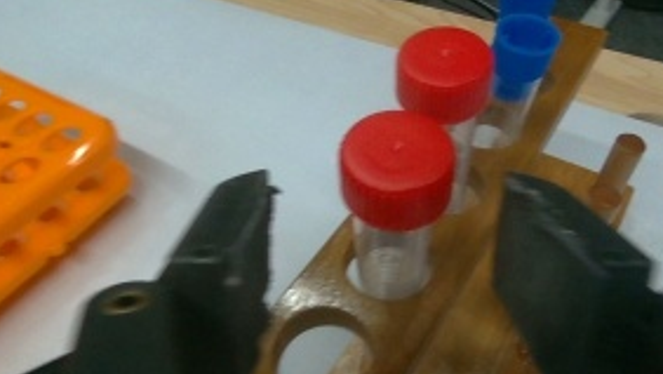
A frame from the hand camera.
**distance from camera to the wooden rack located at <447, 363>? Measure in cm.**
18.2

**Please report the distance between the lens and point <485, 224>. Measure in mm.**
135

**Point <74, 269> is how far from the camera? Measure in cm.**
24.1

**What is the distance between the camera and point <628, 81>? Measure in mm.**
339

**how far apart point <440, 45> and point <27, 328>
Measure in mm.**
212

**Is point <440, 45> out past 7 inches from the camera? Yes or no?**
No

